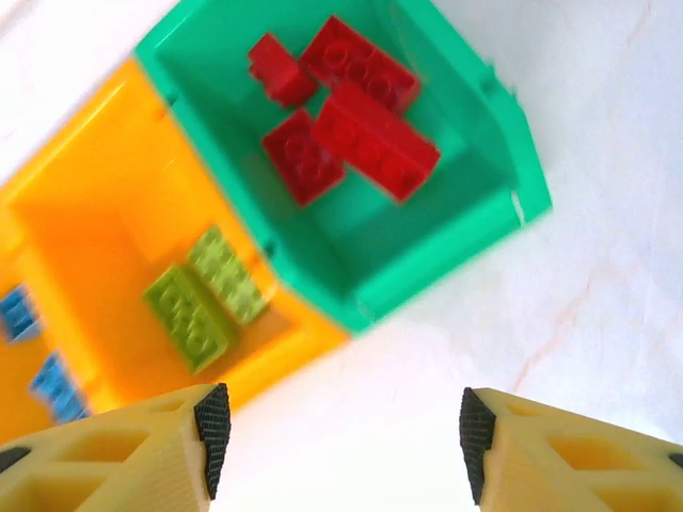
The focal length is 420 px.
### With the red lego seen at <354, 127> as the goal, is the required motion of the orange bin seen at <112, 205> to the left or to the right in the image?
Right

### On screen, is the red lego seen at <354, 127> positioned down or up compared with the orange bin seen at <112, 205>?
Up

### In camera-relative terms, what left/right, up/down and forward/back movement carries the orange bin seen at <112, 205> to the position of the blue brick seen at <19, 322>? I need it in centimetres.
7.8 cm left, 8.4 cm down, 1.6 cm forward

### Would the gripper, opening to 6.4 cm, be wide enough for the red lego seen at <354, 127>?
Yes

